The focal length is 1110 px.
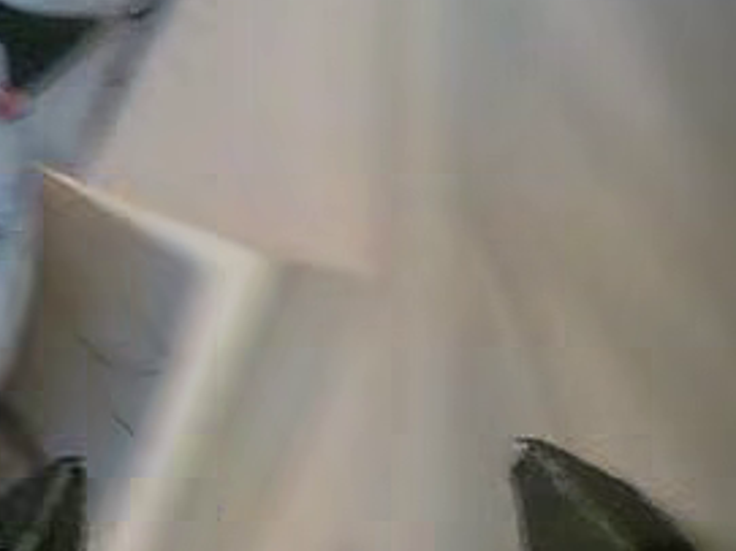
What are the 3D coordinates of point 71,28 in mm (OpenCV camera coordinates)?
(-73, -61, 270)

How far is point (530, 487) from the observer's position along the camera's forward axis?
11.2cm

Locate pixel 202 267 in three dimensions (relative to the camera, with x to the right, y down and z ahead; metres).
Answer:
(-0.029, -0.001, 0.196)

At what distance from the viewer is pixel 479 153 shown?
0.178m

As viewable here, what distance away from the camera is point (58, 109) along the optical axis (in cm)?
27.9

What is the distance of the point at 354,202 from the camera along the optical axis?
7.05 inches

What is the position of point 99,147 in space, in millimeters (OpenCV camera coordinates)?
(-69, -33, 283)

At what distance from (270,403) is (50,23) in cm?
13.7

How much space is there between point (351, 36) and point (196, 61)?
0.059 m

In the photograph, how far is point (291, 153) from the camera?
196 millimetres

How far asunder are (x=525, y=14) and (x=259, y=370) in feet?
0.250

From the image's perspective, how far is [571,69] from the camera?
0.192 m

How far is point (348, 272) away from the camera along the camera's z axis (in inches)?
6.80

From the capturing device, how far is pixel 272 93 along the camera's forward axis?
0.210m

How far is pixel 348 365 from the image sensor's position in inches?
6.60
